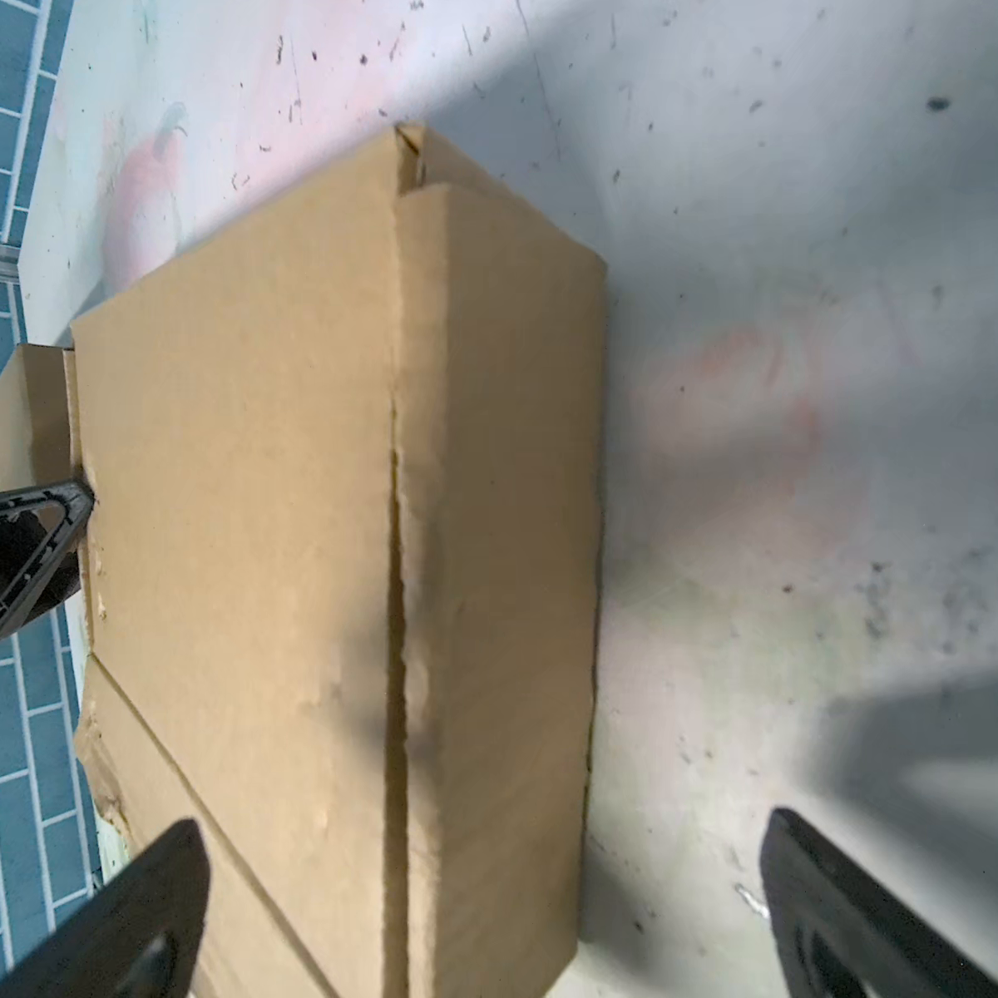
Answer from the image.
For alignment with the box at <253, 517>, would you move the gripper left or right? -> left
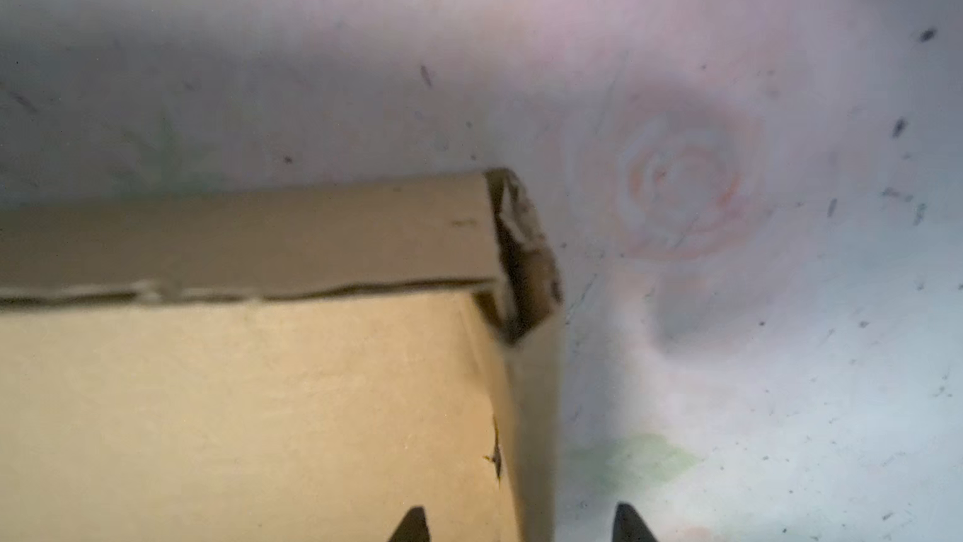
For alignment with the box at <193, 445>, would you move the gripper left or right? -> left
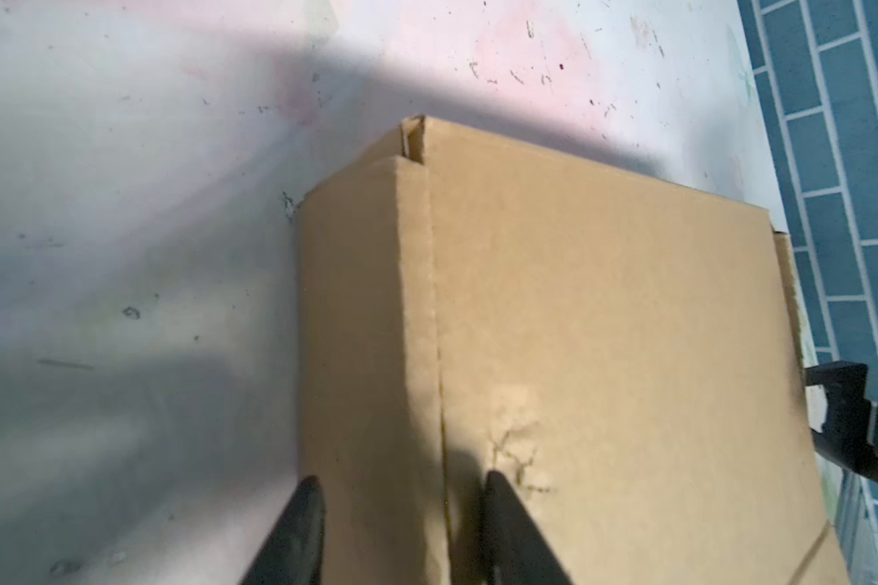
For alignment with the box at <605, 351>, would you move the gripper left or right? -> right
